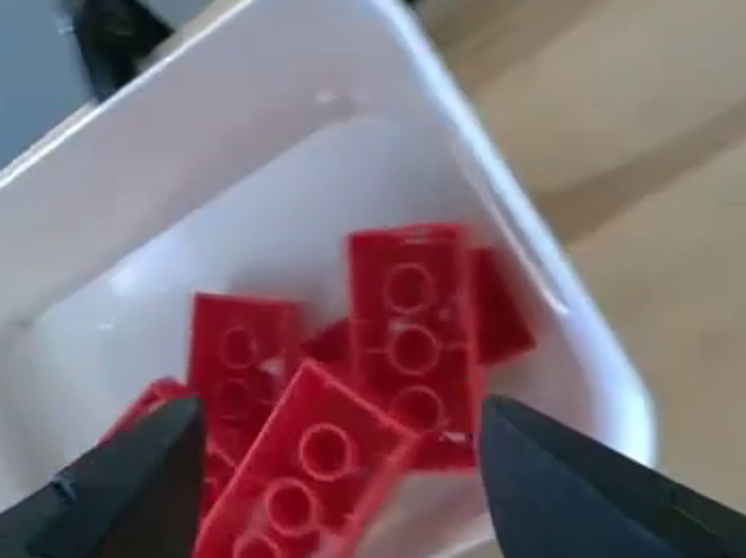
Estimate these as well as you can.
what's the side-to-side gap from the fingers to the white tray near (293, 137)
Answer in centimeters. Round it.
Something like 1 centimetre left.
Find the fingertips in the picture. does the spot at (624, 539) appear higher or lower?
The spot at (624, 539) is lower in the picture.
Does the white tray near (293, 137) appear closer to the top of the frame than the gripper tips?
Yes.
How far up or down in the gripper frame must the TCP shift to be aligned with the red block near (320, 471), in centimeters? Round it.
Should be 4 centimetres down.
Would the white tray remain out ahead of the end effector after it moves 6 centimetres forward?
Yes.
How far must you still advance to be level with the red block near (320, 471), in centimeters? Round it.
4 centimetres more.
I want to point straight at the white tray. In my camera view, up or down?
Up, in its own frame.
